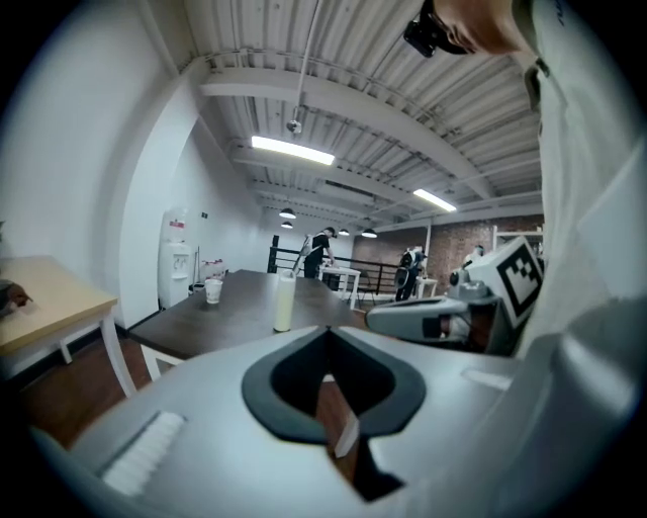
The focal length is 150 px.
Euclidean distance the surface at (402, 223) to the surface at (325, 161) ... 401.3 centimeters.
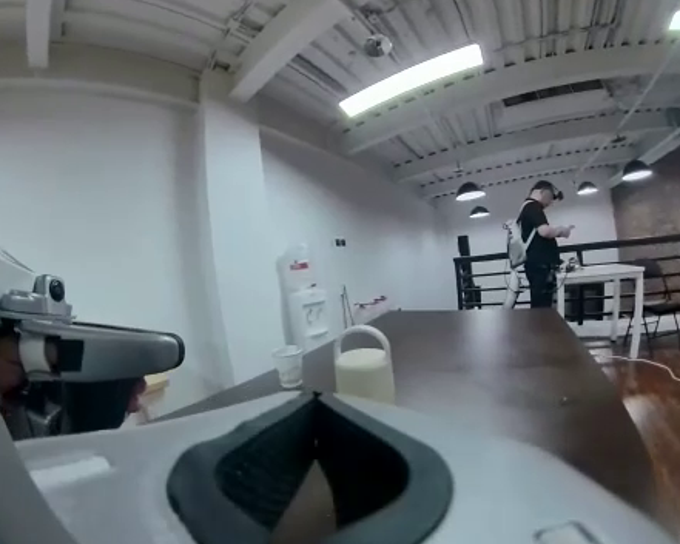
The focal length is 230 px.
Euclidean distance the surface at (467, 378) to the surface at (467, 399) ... 9.1 centimeters.
